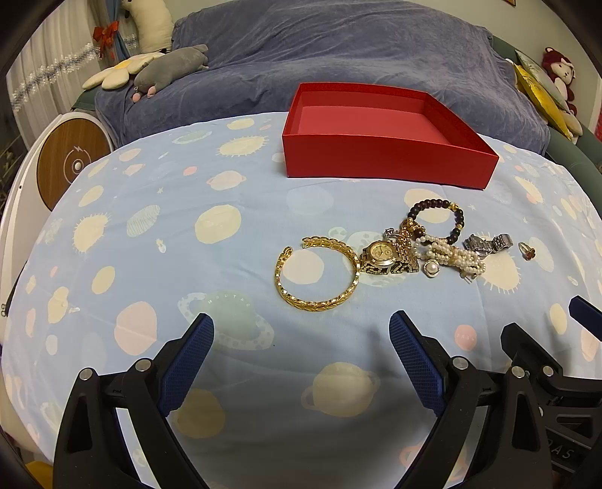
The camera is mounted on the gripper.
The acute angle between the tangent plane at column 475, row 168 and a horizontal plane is 90 deg.
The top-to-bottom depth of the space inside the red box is 0.047 m.
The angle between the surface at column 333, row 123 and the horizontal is 1 deg.
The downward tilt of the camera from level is 51 deg.
